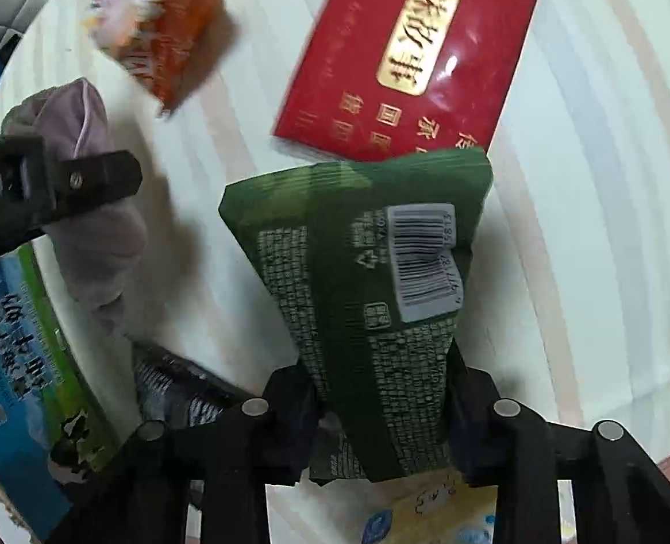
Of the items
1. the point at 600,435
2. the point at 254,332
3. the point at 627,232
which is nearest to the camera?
the point at 600,435

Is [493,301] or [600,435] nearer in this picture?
[600,435]

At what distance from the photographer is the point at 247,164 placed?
135mm

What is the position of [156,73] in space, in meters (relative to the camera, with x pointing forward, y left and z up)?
(0.115, 0.076, 0.078)

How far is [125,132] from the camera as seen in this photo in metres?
0.148

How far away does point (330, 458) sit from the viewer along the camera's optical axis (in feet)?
0.346

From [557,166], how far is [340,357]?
3.93 inches

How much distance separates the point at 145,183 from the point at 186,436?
0.405 feet

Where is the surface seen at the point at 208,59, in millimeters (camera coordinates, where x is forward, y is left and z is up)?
(127, 58, 90)

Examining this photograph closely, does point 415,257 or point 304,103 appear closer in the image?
point 415,257

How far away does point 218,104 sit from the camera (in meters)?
0.132

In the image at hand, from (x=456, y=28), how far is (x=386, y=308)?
93 mm

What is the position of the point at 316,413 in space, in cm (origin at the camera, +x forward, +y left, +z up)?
(9.4, 0.6, -4.0)

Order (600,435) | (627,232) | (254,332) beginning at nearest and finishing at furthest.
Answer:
(600,435), (627,232), (254,332)

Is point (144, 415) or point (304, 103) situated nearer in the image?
point (304, 103)

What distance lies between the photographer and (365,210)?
77 millimetres

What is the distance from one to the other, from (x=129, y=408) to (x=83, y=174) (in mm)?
174

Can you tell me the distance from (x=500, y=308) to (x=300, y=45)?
0.129 metres

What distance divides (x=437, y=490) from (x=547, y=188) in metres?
0.143

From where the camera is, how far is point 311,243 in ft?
0.258

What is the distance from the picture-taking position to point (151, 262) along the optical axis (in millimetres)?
161

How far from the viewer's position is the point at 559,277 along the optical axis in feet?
0.377

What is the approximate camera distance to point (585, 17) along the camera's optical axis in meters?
0.084
